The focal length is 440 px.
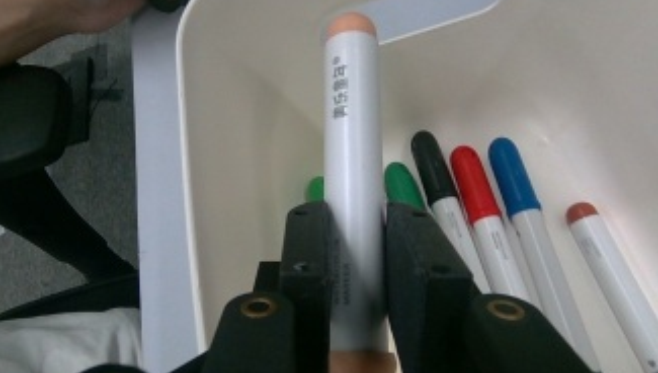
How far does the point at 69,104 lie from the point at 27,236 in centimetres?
19.3

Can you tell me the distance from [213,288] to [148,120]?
0.800ft

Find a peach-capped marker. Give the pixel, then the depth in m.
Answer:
(351, 165), 0.102 m

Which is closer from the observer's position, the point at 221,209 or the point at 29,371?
the point at 221,209

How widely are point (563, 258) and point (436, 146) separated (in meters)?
0.088

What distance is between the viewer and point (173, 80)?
334mm

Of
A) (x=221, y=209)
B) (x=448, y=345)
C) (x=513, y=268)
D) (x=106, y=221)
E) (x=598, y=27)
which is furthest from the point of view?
(x=106, y=221)

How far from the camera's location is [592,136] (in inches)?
9.34

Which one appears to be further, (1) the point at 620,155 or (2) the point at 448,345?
(1) the point at 620,155

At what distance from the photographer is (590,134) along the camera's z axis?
239mm

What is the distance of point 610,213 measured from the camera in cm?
23.1

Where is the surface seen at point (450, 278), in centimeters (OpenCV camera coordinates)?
(1.9, 1.5, 7.0)

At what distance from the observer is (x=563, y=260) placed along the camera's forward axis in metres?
0.231

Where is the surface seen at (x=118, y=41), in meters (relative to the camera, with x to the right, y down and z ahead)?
(-0.662, -0.454, 1.370)

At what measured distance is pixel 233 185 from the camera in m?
0.154

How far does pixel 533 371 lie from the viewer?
0.055 metres

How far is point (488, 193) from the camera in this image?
0.237m

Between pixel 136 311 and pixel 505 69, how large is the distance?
34.8 centimetres
